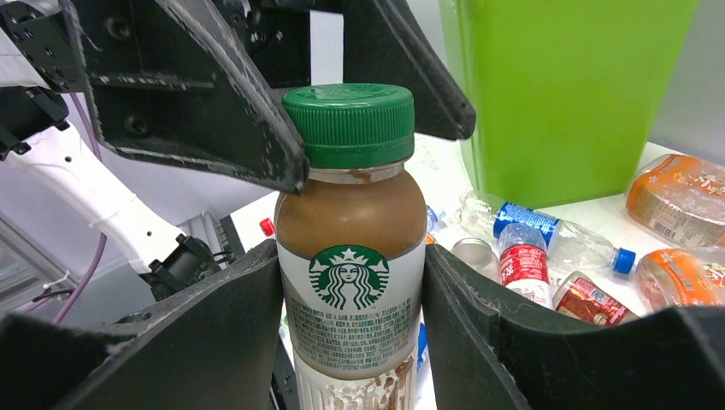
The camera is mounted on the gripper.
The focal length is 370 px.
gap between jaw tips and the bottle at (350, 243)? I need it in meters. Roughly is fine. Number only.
0.04
